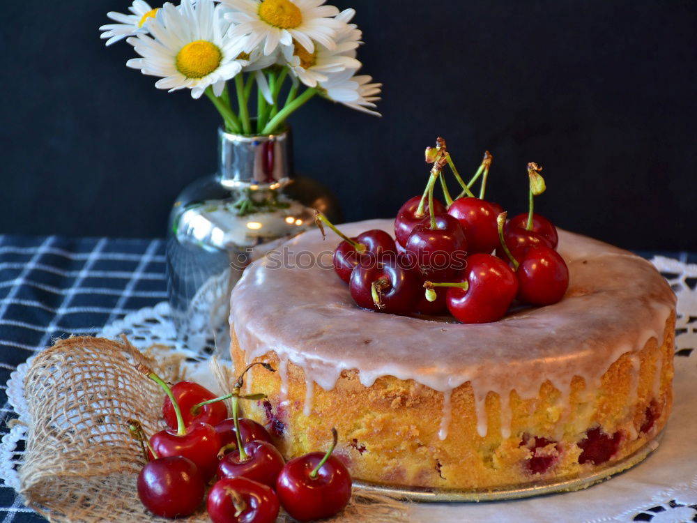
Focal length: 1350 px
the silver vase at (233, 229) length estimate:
4.3 inches
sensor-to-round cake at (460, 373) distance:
19.2 inches
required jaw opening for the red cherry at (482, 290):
1.1 inches
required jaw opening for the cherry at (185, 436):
0.9 inches
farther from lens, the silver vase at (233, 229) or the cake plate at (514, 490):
The silver vase
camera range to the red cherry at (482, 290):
20.1 inches
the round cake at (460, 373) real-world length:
6.4 inches
